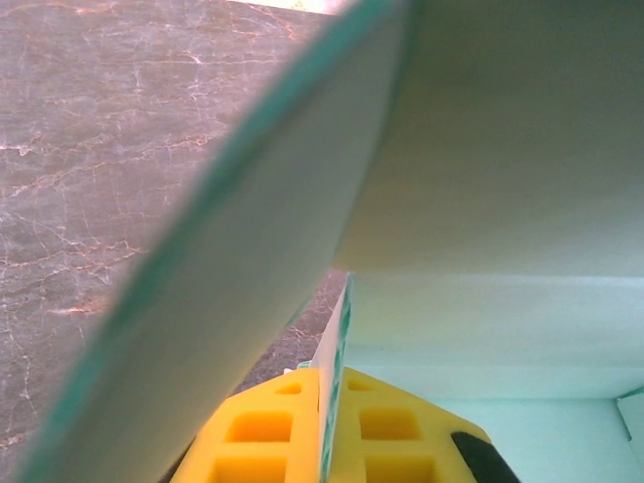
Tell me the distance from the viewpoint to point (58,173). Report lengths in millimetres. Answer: 228
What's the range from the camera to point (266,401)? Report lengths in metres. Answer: 0.074
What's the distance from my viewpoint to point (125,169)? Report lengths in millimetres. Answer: 235
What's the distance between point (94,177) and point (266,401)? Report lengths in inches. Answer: 8.2
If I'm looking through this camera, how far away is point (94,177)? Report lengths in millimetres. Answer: 229
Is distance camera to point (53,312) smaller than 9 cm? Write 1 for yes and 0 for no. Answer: 0
